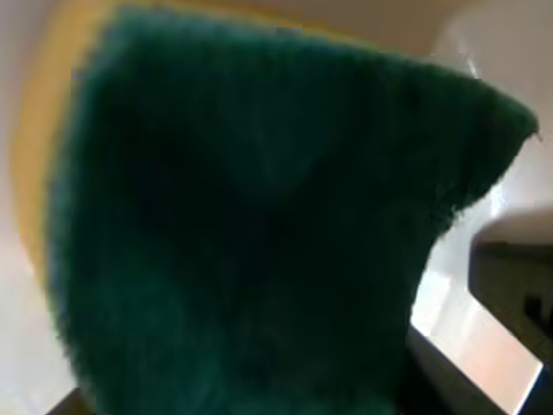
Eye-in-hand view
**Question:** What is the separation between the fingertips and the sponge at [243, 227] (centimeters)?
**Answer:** Around 4.3 cm.

